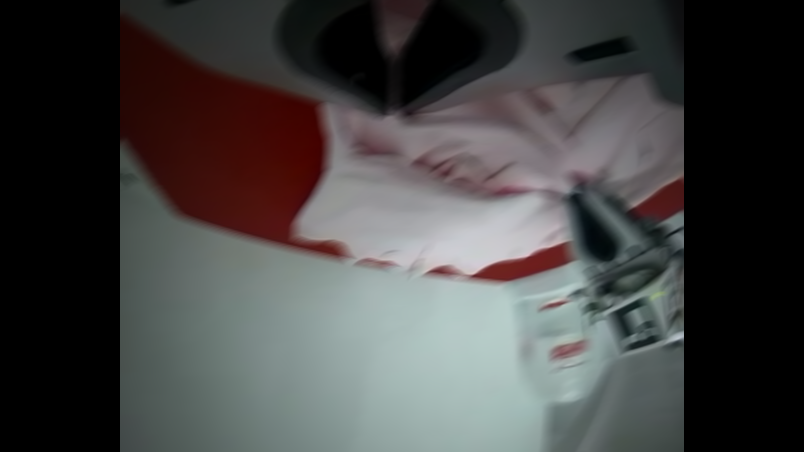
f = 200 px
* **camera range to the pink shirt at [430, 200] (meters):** 0.21
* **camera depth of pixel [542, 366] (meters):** 0.62
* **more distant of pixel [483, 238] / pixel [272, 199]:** pixel [483, 238]
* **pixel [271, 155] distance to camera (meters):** 0.18
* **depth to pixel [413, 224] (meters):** 0.28
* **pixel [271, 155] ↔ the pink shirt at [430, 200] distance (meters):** 0.18
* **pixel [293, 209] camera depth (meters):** 0.28
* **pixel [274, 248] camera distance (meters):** 0.43
